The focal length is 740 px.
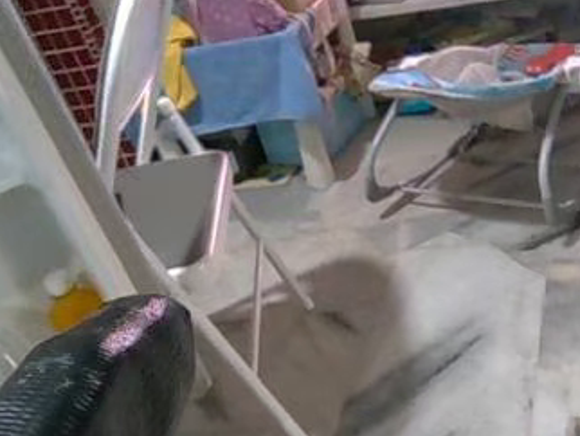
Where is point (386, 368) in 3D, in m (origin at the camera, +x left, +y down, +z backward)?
(-0.170, 0.266, -1.266)

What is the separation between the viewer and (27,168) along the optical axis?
752mm

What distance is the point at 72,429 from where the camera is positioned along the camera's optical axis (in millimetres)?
66

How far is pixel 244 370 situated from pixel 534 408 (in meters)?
0.453

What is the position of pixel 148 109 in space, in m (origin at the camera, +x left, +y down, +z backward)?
(0.225, -0.173, -1.244)

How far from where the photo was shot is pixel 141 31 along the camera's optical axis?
3.090 feet

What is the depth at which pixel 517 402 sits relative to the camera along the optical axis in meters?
1.103

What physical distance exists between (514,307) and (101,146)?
0.789m

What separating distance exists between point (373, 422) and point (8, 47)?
29.54 inches

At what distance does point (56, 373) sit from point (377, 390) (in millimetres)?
1199

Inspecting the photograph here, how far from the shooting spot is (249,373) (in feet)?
3.381

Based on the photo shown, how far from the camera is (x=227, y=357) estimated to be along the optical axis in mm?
1009

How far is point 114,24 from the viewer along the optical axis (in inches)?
33.64

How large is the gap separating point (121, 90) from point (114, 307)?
2.681 ft

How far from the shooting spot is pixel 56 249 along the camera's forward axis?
0.859 meters

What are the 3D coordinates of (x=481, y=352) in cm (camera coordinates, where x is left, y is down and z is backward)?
(-33.1, 23.2, -122.3)

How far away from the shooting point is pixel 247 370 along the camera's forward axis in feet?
3.376
